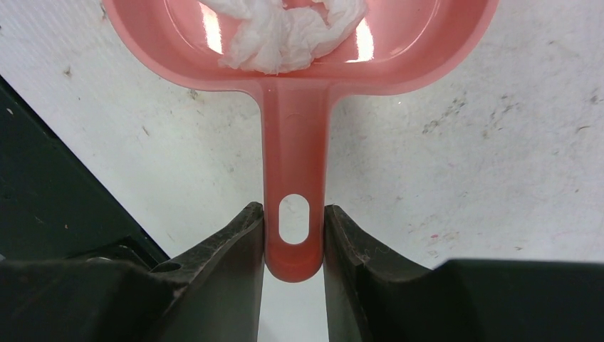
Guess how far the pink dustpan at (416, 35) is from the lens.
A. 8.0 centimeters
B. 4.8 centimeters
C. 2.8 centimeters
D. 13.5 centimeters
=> D
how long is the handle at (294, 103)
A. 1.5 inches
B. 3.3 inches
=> B
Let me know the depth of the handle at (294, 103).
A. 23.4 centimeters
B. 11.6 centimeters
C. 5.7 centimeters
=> B
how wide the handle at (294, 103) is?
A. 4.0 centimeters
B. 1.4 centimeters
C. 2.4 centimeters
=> C
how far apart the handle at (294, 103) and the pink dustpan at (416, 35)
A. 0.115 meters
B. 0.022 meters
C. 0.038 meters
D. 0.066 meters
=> D
